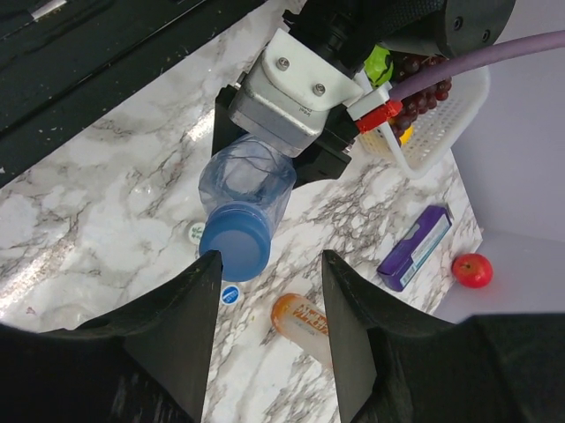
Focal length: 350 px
Query: If the left arm grips the purple box at (412, 250) across its width and the right arm grips the blue cap at (236, 233) the same way, which arm's gripper is open wider, right arm or left arm?
Result: Left arm.
Query: If you wanted to hide one of these under the other, which would go on top, the purple box at (412, 250) or the blue cap at (236, 233)?
Result: The purple box.
